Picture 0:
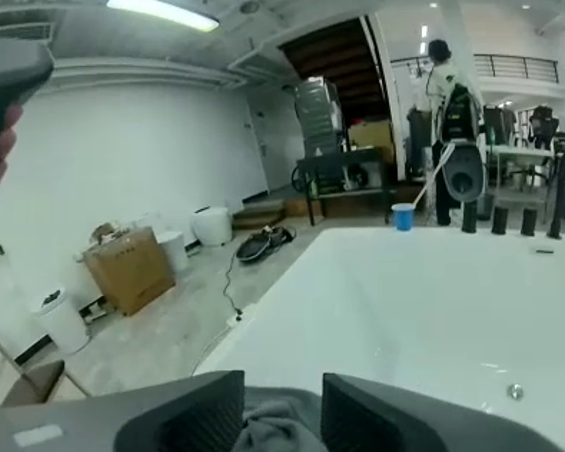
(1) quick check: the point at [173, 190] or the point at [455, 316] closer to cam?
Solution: the point at [455, 316]
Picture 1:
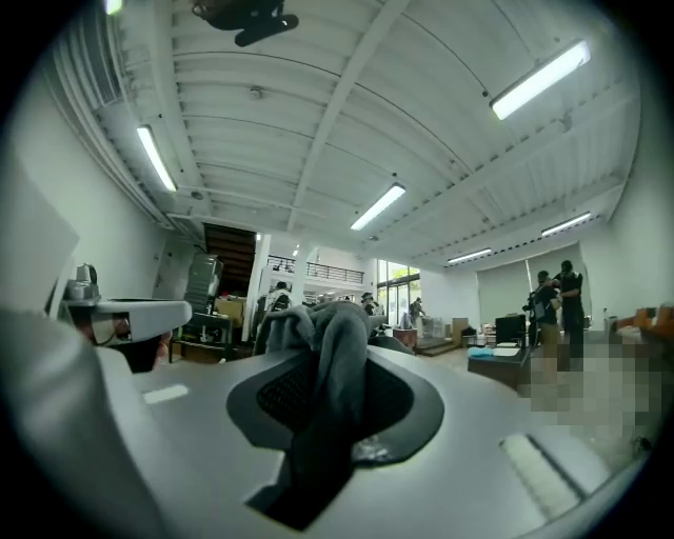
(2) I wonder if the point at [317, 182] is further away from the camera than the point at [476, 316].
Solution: no
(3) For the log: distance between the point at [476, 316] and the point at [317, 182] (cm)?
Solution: 573 cm
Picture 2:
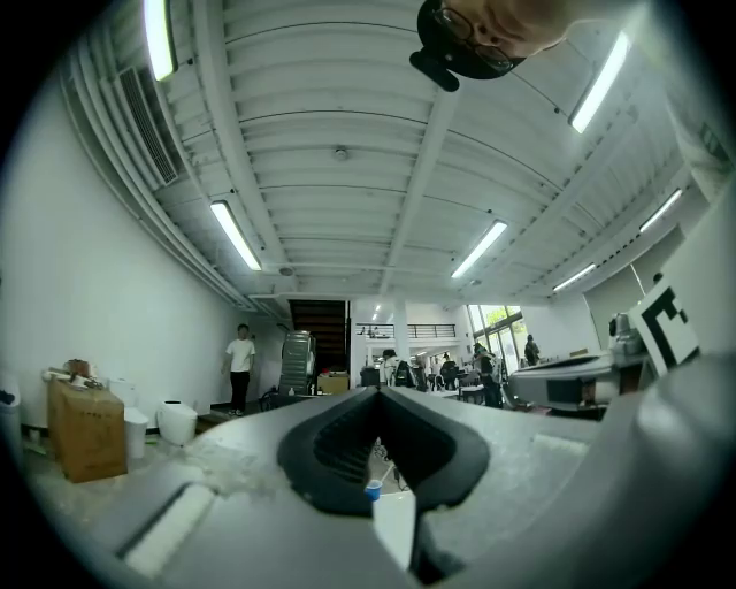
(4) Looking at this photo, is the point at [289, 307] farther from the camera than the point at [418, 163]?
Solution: yes
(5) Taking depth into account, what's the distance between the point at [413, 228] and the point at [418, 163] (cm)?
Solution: 87 cm
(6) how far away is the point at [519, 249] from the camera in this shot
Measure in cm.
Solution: 213 cm
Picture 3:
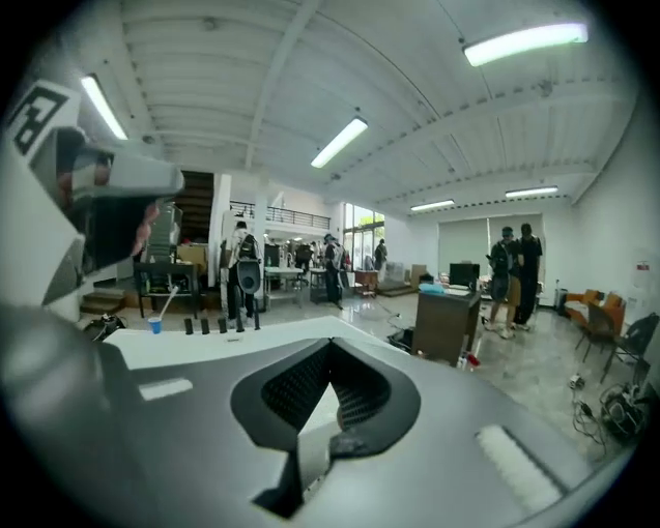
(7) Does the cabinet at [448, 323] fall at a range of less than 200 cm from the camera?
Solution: yes
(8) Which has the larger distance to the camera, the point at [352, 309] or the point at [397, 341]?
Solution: the point at [352, 309]
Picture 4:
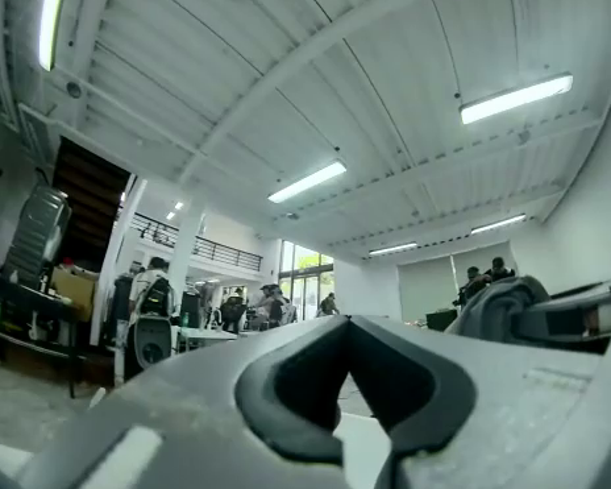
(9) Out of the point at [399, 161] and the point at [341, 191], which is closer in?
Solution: the point at [399, 161]
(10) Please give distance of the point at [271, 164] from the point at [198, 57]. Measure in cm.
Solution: 144 cm
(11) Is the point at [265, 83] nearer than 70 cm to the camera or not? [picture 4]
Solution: no
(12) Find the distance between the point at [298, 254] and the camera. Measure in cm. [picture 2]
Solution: 255 cm
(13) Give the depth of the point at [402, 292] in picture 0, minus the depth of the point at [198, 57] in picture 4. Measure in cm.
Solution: -56 cm
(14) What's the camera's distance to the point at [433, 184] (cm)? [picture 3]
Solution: 299 cm
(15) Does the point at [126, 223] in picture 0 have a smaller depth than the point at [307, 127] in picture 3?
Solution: no
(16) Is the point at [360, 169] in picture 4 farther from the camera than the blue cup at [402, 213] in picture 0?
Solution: yes
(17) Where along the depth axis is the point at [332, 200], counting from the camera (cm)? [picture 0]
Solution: 295 cm
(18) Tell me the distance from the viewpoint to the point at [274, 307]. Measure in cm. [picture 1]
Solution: 206 cm
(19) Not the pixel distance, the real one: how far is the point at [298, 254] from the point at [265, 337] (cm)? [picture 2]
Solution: 334 cm
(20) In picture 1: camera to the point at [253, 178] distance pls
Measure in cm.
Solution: 201 cm
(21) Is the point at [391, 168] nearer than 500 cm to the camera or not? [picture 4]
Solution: yes
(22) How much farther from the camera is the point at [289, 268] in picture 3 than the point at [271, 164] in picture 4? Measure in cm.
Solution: 72 cm
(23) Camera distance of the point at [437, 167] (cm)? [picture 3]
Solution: 231 cm
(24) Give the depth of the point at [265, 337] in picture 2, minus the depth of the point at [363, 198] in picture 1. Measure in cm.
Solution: 212 cm
